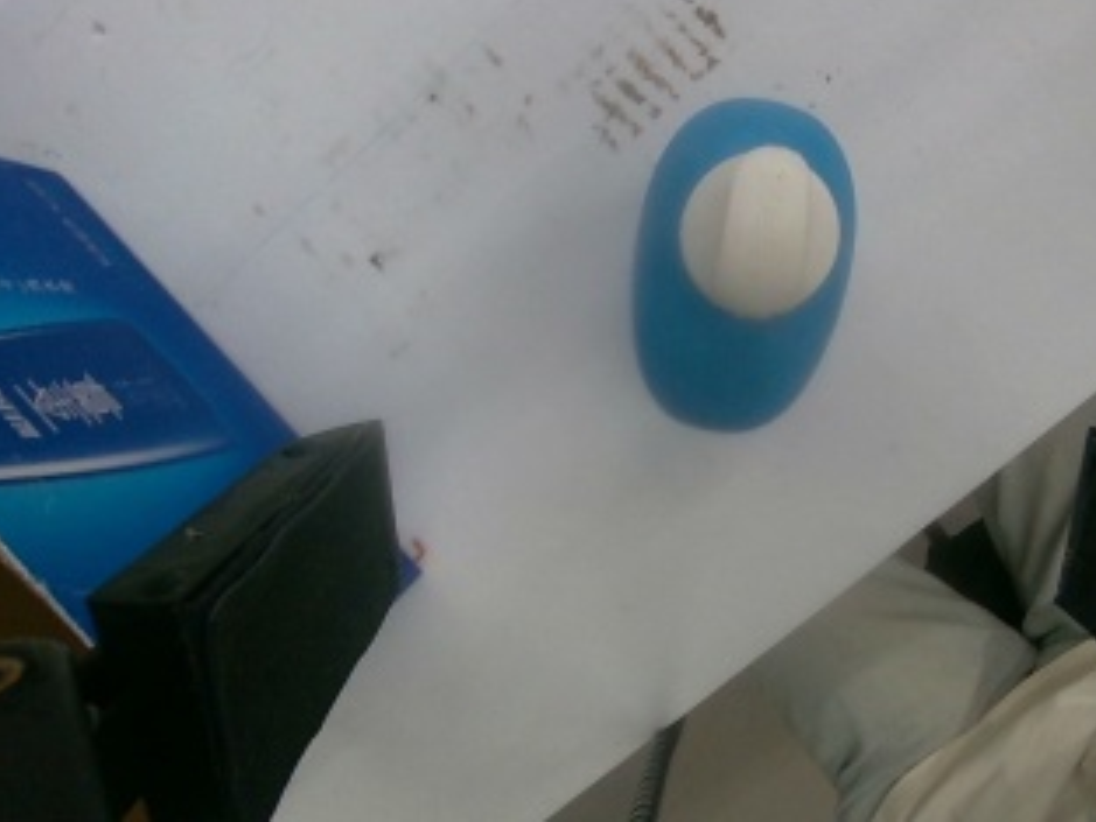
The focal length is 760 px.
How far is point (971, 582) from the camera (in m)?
0.578
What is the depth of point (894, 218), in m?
0.336
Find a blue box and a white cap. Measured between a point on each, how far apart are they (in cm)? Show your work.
Blue box: pixel (92, 421), depth ≈ 24.9 cm
White cap: pixel (761, 229), depth ≈ 14.9 cm
Difference across the image ≈ 21.0 cm
Depth difference = 24.9 - 14.9 = 10.0 cm
Total distance = √(difference across the image² + depth difference²) = √(21.0² + 10.0²) = 23.3 cm
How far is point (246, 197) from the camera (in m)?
0.340
